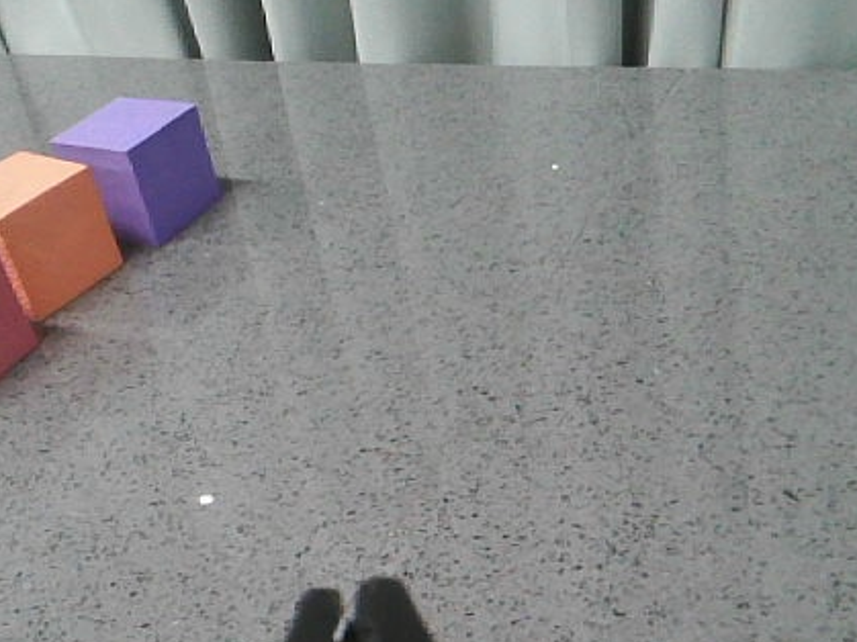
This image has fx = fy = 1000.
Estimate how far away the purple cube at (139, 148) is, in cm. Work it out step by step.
Actual size ≈ 8.1 cm
Edges: (107, 105), (193, 220)
Apparent size = √((193 − 107)² + (220 − 105)²) = 144 px
Distance from the camera = focal length × actual size / apparent size = 1000 × 8.1 / 144 = 56.2 cm
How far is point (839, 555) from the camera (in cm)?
32.2
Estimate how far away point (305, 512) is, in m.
0.380
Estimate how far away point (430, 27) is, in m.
0.725
